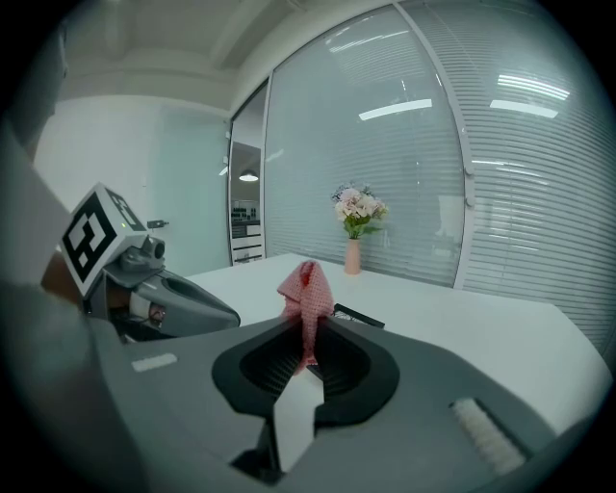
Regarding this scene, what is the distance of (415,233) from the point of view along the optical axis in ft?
1.407

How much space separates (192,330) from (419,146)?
2.217 feet

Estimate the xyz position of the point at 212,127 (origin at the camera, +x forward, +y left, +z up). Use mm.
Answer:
(1308, 1199, 1436)

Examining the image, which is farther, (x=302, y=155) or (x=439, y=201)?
(x=302, y=155)

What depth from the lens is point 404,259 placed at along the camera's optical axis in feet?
1.514

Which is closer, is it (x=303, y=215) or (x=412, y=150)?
(x=412, y=150)

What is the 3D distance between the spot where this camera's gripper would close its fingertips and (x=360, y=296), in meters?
0.300

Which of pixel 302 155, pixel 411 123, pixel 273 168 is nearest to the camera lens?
pixel 411 123

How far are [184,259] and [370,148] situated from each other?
6.179 ft

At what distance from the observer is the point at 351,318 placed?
26.2cm

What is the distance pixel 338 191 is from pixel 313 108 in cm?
58.8

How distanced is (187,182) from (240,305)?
1.707 metres

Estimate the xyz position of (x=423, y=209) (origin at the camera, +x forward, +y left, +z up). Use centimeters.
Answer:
(40.1, -37.3, 11.3)

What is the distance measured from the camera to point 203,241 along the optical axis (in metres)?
1.458

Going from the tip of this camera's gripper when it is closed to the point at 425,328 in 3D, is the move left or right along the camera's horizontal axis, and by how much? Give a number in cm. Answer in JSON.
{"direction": "right", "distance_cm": 23.3}

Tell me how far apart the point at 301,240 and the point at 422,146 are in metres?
0.681

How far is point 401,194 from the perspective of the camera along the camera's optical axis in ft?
1.451

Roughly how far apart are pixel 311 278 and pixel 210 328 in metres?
0.105

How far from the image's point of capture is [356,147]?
1.707 ft

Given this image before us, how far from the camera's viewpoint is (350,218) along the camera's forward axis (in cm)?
41.8

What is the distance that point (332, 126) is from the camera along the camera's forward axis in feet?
1.873

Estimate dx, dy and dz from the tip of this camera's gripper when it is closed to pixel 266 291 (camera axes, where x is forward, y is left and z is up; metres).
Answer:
(0.278, 0.113, -0.079)

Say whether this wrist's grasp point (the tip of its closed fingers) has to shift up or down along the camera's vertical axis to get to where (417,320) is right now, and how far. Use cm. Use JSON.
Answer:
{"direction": "down", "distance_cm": 10.7}

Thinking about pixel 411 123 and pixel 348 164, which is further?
pixel 348 164

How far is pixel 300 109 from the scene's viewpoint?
2.211 ft

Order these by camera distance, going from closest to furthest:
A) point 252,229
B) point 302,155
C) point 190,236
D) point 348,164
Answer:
1. point 348,164
2. point 302,155
3. point 190,236
4. point 252,229

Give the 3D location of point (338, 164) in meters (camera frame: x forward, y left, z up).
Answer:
(0.590, -0.128, 0.352)
